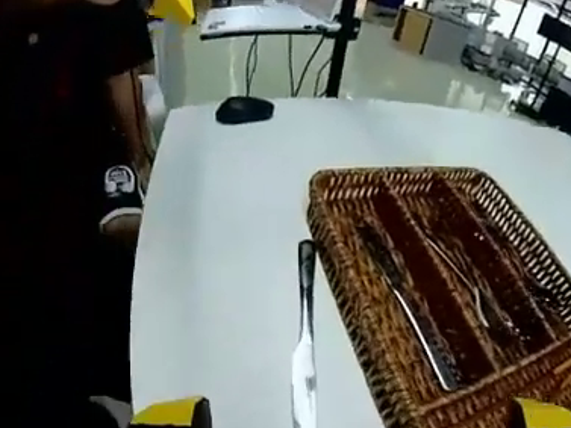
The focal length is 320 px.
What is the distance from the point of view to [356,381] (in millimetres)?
226

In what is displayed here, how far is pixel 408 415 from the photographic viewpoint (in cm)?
16.4

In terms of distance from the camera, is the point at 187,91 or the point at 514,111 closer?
the point at 187,91

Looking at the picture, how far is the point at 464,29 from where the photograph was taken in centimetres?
389.4

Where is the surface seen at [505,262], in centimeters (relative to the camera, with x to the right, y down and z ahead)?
(21.8, 4.3, 26.2)

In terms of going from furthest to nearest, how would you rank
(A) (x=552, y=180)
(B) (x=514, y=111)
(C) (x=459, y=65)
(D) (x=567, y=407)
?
1. (C) (x=459, y=65)
2. (B) (x=514, y=111)
3. (A) (x=552, y=180)
4. (D) (x=567, y=407)

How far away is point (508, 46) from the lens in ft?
12.948

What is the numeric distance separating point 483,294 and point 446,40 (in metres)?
5.212

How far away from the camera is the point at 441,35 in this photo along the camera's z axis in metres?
3.987

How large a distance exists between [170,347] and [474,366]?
0.258 metres

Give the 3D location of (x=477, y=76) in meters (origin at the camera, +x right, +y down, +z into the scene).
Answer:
(2.932, -2.398, 4.178)

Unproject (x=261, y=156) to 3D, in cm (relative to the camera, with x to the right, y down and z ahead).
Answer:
(-3.6, -8.3, 45.6)

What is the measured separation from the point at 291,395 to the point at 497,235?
32.1 centimetres

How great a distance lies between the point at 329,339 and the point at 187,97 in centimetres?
270.4

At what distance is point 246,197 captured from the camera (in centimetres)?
38.9

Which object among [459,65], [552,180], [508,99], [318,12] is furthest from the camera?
[459,65]

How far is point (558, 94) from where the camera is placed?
2.894m

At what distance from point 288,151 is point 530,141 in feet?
2.065

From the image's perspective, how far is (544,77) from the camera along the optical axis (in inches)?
131.36

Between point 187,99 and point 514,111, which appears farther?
point 514,111

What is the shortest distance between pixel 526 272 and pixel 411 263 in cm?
16.0

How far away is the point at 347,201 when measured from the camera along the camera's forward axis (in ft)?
1.240

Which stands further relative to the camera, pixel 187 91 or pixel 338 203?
pixel 187 91
